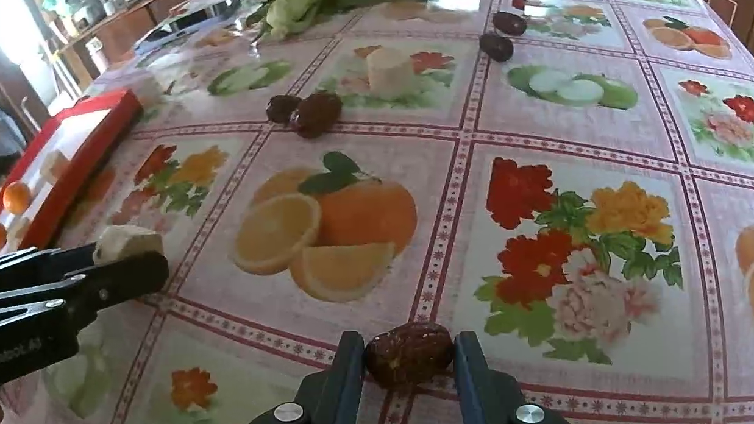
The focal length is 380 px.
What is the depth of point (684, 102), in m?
0.180
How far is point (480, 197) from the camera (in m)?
0.163
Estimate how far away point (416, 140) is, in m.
0.189
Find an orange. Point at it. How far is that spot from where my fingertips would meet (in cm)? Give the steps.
Where the fingertips would meet: pixel (407, 349), depth ≈ 12.9 cm
Orange: pixel (327, 272), depth ≈ 15.3 cm
Forward = object depth - fingertip depth = 15.3 - 12.9 = 2.4 cm
Right of the fingertips ≈ -3.3 cm
Down from the fingertips ≈ -2.6 cm
Distance = √(forward² + right² + down²) = √(2.4² + (-3.3)² + (-2.6)²) = 4.8 cm
